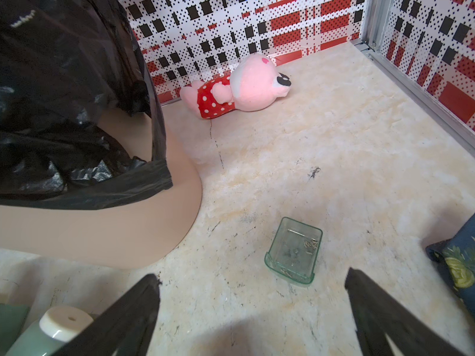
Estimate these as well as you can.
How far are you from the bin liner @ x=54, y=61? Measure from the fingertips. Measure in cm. around 15.6 cm
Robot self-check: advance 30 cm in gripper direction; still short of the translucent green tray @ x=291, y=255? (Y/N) N
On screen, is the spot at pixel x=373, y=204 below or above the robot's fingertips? above
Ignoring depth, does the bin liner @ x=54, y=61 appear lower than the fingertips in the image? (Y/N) N
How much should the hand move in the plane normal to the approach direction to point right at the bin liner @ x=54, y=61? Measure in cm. 11.0 cm left, 9.1 cm up
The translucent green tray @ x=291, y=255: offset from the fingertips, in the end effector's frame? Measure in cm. 5.1 cm right, 11.3 cm down, 12.5 cm forward
